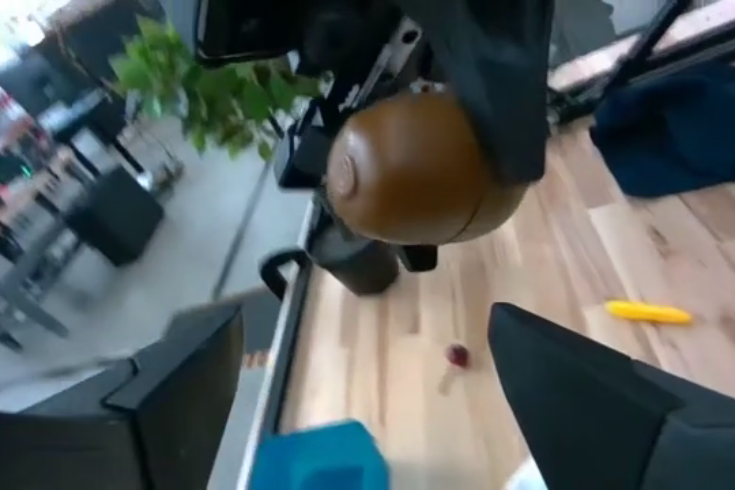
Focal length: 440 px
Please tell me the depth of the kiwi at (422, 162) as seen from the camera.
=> About 4.7in.
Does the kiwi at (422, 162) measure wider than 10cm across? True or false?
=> False.
